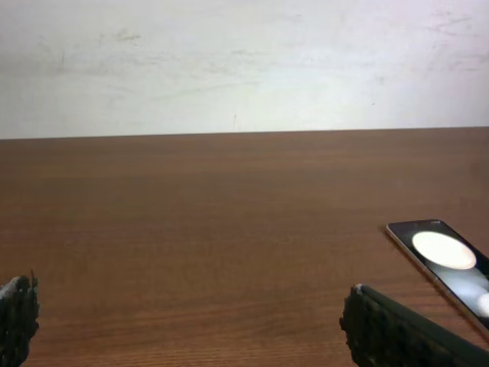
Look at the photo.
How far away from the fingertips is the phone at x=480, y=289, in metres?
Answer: roughly 0.341 metres
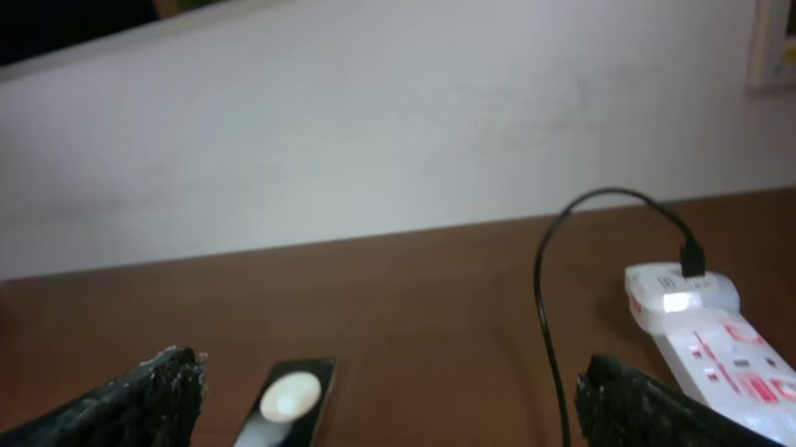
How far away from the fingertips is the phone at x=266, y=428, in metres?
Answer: roughly 0.303 metres
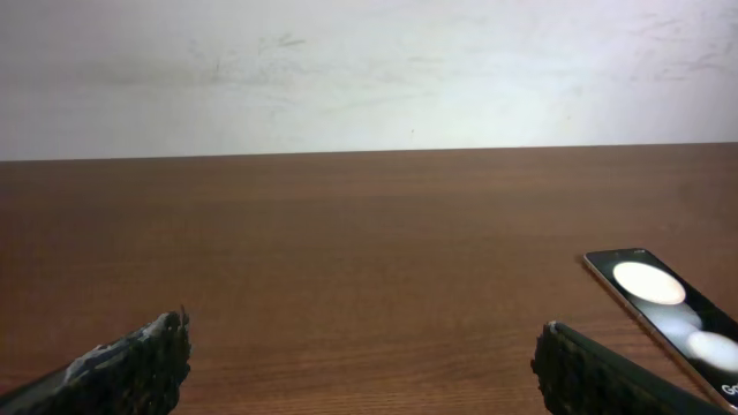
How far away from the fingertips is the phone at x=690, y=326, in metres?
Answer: roughly 0.341 metres
